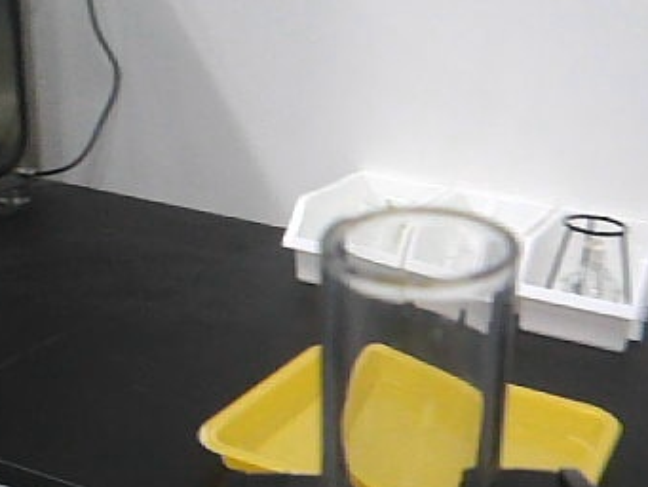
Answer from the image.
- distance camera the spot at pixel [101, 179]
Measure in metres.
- I'd say 1.657 m.
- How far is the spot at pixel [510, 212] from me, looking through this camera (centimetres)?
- Close to 132.5 cm.
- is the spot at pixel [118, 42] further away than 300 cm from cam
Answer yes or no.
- no
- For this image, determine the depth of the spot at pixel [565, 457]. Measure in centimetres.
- Somewhere near 85.5 cm.
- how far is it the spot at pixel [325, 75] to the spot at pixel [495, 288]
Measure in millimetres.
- About 1343 mm.
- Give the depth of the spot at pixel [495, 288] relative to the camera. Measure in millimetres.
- Roughly 105 mm.
